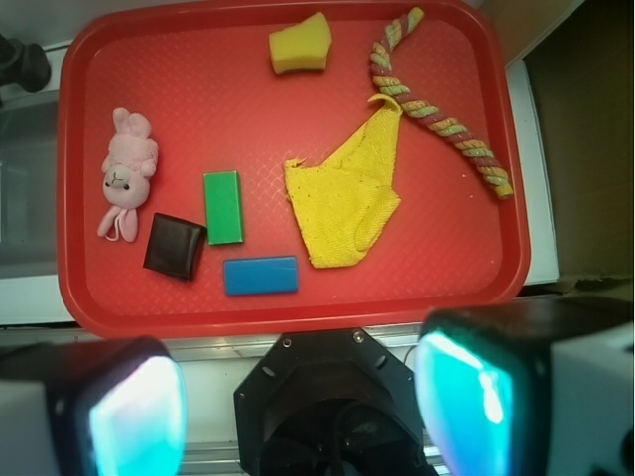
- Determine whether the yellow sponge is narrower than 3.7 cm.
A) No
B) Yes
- A) No
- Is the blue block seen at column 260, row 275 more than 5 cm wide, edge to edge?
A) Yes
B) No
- B) No
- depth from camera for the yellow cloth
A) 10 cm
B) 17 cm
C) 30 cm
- C) 30 cm
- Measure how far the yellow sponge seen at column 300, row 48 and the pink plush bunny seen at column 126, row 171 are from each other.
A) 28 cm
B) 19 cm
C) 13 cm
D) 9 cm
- B) 19 cm
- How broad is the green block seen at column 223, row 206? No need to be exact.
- 3 cm.
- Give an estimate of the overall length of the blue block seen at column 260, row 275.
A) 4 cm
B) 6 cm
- B) 6 cm
